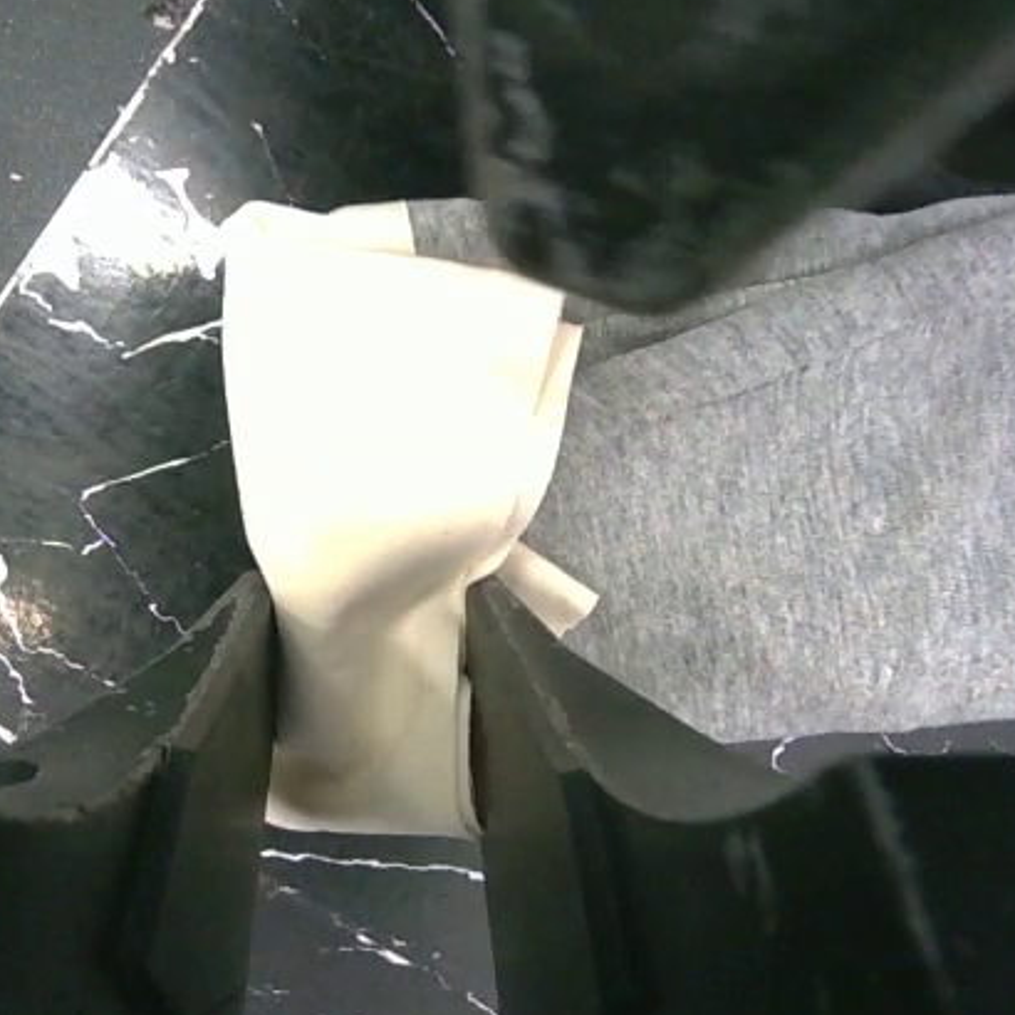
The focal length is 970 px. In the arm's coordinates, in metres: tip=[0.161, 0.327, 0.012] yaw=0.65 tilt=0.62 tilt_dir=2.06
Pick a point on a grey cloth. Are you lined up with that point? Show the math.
Grey cloth: at (855, 498)
Going straight down, the gripper lands at: (367, 592)
Error right in the image ≈ 0.073 m
Error up in the image ≈ 0.015 m
Image right, in the arm's axes = (cos(yaw), sin(yaw)) = (cos(0.65), sin(0.65)) = (0.796, 0.605)
Image up, in the arm's axes = (-sin(yaw), cos(yaw)) = (-0.605, 0.796)
Move = error right × image right + error up × image up = 0.073 × (0.796, 0.605) + 0.015 × (-0.605, 0.796) = (0.049, 0.056) m
Target = tip + move = (0.161, 0.327) + (0.049, 0.056) = (0.210, 0.383) m
Distance to move = √(0.049² + 0.056²) = 0.074 m
Lined up (within 0.02 m)? 0.074 ≥ 0.02, so no
